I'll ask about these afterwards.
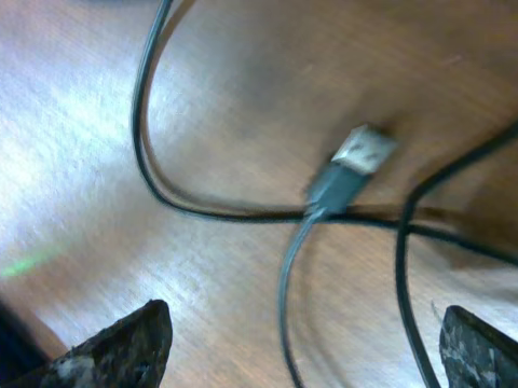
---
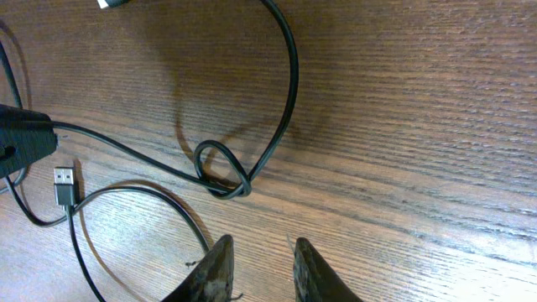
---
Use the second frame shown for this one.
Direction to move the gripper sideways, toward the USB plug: left.
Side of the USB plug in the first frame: right.
